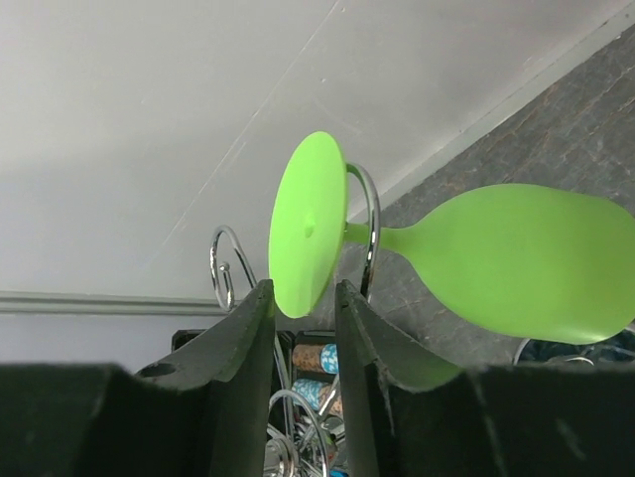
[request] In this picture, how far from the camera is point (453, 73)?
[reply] About 449 mm.
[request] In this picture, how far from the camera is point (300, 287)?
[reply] About 165 mm.
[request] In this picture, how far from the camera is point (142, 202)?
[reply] About 549 mm.
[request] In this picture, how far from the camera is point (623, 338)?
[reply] About 351 mm.
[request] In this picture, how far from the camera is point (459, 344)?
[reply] About 490 mm.
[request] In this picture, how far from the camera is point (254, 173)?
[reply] About 540 mm.
